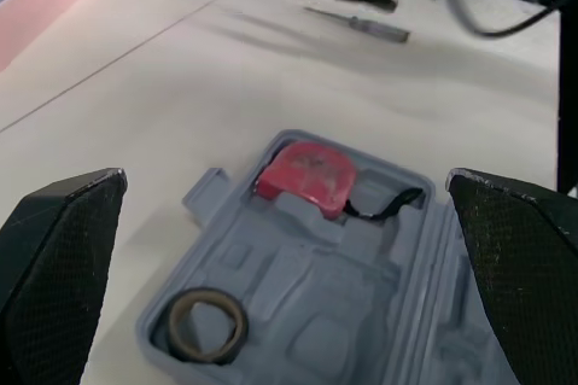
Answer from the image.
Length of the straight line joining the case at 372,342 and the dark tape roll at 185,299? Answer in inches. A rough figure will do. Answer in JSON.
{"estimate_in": 4}
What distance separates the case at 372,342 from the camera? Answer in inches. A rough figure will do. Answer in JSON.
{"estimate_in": 10}
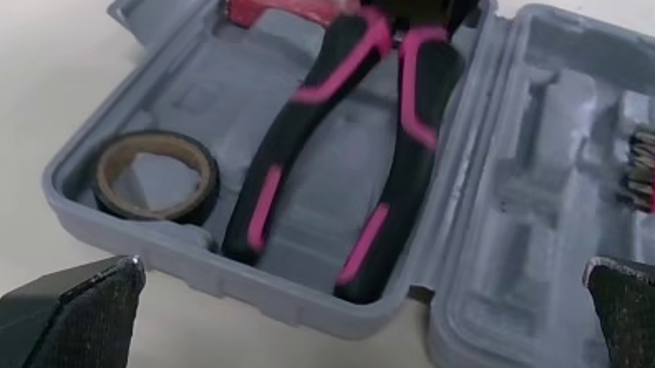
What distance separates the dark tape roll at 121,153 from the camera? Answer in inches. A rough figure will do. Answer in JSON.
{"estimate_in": 9}
